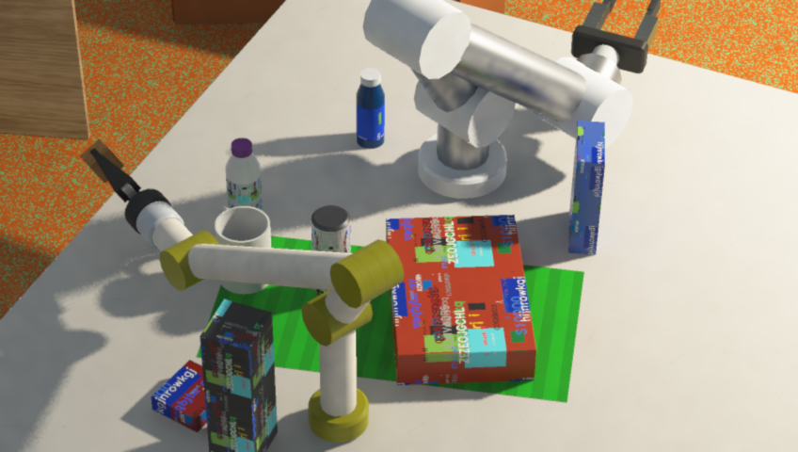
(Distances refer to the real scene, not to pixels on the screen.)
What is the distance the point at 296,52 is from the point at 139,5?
1.246 metres

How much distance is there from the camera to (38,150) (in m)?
3.911

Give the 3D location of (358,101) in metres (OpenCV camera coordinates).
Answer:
(-0.061, -0.186, 2.905)

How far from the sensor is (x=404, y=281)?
264.7cm

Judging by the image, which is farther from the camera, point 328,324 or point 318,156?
point 318,156

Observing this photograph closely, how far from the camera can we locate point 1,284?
3.612 meters

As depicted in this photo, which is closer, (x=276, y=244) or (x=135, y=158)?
(x=276, y=244)

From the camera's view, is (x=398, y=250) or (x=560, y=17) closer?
(x=398, y=250)

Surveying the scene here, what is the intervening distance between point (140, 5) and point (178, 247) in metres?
1.829

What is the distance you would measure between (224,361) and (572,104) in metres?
0.731

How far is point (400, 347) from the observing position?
100.39 inches

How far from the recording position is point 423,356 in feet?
8.346

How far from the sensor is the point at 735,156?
294.6 cm

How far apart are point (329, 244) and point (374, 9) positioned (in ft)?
1.059

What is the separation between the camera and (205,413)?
251.0cm

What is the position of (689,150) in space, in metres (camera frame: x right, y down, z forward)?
(0.441, -0.115, 2.957)

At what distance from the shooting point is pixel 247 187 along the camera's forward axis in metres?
2.768
